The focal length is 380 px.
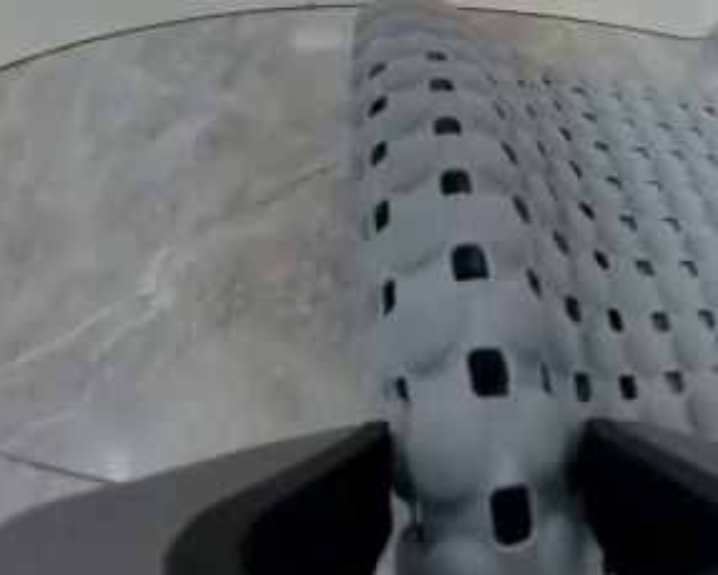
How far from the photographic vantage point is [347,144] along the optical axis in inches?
7.90

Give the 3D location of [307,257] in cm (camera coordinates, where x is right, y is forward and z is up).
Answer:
(-2.3, 17.4, 1.3)

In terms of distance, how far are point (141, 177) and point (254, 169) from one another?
0.072m

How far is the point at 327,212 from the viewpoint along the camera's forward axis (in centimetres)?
18.3

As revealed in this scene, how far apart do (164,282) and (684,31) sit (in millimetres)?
452

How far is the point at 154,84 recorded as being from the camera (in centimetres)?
25.7

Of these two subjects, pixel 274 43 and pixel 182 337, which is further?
pixel 274 43

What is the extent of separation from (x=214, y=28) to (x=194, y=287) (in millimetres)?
237

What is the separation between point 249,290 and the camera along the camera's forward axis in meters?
0.172

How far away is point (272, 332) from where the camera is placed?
16.2cm

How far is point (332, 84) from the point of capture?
0.226 meters

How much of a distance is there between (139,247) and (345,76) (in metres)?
0.155

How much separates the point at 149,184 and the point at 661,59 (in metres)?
0.380

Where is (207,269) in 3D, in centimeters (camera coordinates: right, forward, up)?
(-7.0, 18.0, 0.7)

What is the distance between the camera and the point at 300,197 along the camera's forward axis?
190 mm

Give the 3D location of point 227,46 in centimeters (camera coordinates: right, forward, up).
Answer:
(-11.1, 26.5, 17.6)

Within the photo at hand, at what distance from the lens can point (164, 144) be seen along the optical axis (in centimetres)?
22.4

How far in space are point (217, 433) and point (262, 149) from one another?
142mm

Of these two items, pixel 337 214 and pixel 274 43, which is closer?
pixel 337 214

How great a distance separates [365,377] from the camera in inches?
5.84
